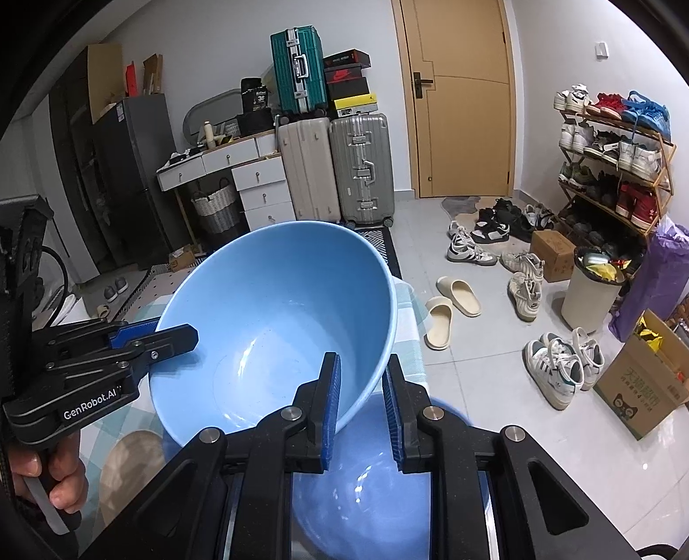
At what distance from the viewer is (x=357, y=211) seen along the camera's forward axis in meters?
1.934

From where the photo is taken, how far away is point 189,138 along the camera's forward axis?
6.536 feet

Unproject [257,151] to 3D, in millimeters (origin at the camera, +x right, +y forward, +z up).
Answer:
(-636, 1713, 929)

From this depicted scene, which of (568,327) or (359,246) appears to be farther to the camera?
(568,327)

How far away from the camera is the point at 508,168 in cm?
215.3

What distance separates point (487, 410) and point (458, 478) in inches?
37.15

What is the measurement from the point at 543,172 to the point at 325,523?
259.1 cm

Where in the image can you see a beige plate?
(127,467)

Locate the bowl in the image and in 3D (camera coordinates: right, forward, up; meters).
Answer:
(277, 326), at (-0.057, 0.218, -0.038)

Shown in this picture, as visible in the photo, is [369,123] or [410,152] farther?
[410,152]

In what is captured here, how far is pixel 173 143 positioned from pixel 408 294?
8.977 ft

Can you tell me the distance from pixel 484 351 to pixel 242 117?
207.6 cm

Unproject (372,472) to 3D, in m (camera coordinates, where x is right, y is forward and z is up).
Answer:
(0.030, 0.255, -0.225)

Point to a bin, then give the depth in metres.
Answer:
[589,295], 0.787 metres

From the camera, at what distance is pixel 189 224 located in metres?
2.117

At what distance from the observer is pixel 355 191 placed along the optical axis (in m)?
1.849

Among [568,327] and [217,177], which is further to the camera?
[217,177]

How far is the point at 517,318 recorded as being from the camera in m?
1.063

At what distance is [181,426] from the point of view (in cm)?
12.4

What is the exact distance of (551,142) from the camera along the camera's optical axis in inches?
57.57
